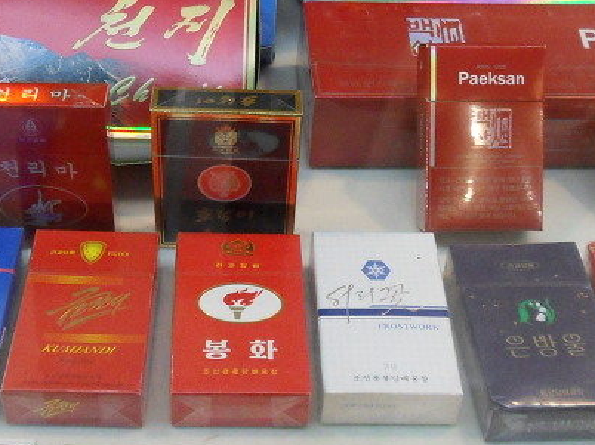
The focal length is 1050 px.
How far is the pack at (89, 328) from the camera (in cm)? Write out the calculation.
Opposite edges: (79, 231), (79, 425)
Real size ≈ 8.4 cm
Size in pixels = 425 − 231 = 194 px
Distance from the camera = focal length × real size ÷ size in pixels = 1050 × 8.4 ÷ 194 = 45.5 cm
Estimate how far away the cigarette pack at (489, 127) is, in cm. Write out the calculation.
Opposite edges: (481, 46), (481, 232)
Real size ≈ 8.9 cm
Size in pixels = 232 − 46 = 186 px
Distance from the camera = focal length × real size ÷ size in pixels = 1050 × 8.9 ÷ 186 = 50.2 cm
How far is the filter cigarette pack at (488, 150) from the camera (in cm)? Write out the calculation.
Opposite edges: (481, 46), (481, 232)
Real size ≈ 8.9 cm
Size in pixels = 232 − 46 = 186 px
Distance from the camera = focal length × real size ÷ size in pixels = 1050 × 8.9 ÷ 186 = 50.2 cm
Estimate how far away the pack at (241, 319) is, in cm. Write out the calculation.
Opposite edges: (241, 234), (241, 426)
Real size ≈ 8.4 cm
Size in pixels = 426 − 234 = 192 px
Distance from the camera = focal length × real size ÷ size in pixels = 1050 × 8.4 ÷ 192 = 45.9 cm
